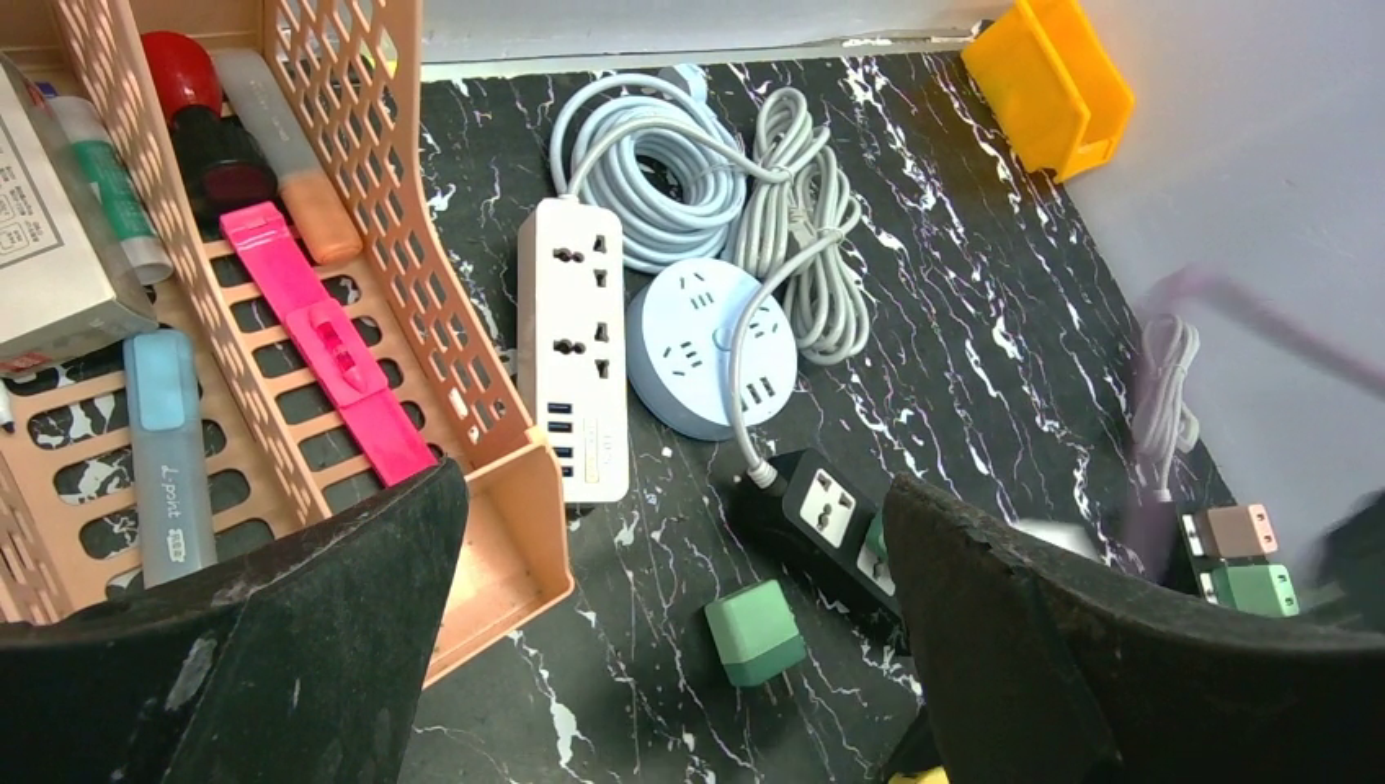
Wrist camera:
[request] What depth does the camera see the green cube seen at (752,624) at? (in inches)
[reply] 14.7 inches, roughly.
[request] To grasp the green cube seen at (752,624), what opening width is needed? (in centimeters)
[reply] The green cube seen at (752,624): about 4.4 centimeters.
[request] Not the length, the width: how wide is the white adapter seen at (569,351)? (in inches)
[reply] Something like 2.1 inches.
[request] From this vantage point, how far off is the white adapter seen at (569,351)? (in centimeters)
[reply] The white adapter seen at (569,351) sits about 36.2 centimeters away.
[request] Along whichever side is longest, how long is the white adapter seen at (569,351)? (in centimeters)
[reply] Approximately 15.8 centimeters.
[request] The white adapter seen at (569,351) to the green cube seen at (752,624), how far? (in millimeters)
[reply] Straight line: 172 millimeters.
